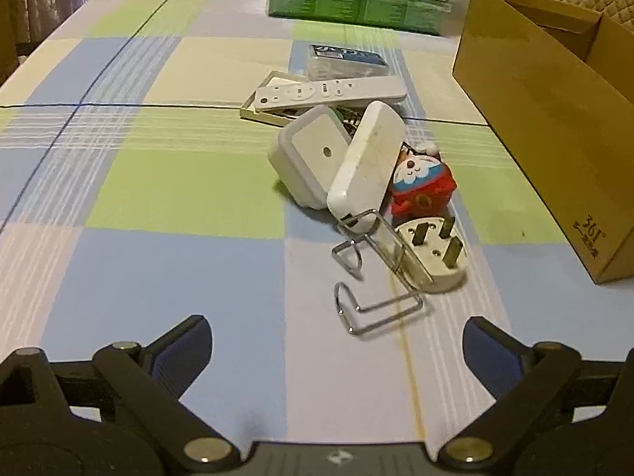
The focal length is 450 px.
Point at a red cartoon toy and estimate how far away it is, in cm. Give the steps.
Pixel: (419, 187)
Endpoints: (391, 182), (450, 198)
Apparent size = √((450 - 391)² + (198 - 182)²) = 61 px
True size ≈ 4.4 cm
Distance from the camera = focal length · true size / apparent size = 450 · 4.4 / 61 = 32.5 cm
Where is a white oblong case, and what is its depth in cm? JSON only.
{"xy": [368, 160], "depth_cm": 32.2}
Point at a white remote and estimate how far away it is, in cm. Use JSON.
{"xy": [329, 94], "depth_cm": 41.6}
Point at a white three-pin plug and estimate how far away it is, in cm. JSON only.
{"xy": [434, 258], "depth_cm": 28.2}
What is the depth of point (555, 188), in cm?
35.4
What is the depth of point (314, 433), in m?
0.208
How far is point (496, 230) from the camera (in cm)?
33.9
